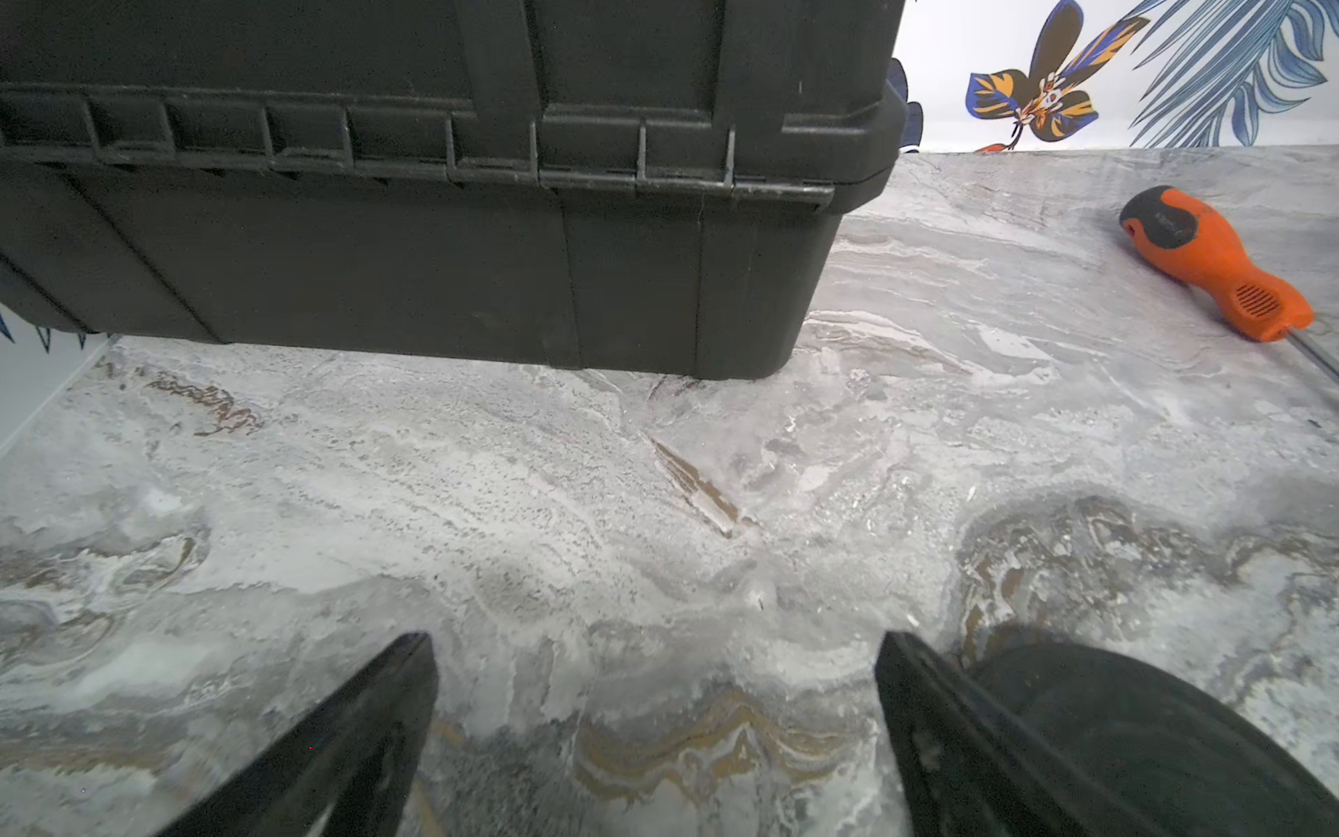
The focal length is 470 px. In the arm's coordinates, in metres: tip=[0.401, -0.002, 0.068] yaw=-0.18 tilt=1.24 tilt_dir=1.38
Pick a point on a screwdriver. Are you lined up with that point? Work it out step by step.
Screwdriver: at (1183, 236)
Spot straight below the gripper: (657, 729)
Gap right in the image ~ 0.307 m
Gap up in the image ~ 0.219 m
Image right, in the arm's axes = (cos(yaw), sin(yaw)) = (cos(-0.18), sin(-0.18)) = (0.984, -0.179)
Image up, in the arm's axes = (-sin(yaw), cos(yaw)) = (0.179, 0.984)
Move = gap right * image right + gap up * image up = 0.307 * (0.984, -0.179) + 0.219 * (0.179, 0.984) = (0.341, 0.161) m
New position = tip + move = (0.401, -0.002) + (0.341, 0.161) = (0.742, 0.159) m
Distance to move = sqrt(0.341**2 + 0.161**2) = 0.377 m
Lined up (within 0.02 m)? 0.377 >= 0.02, so no
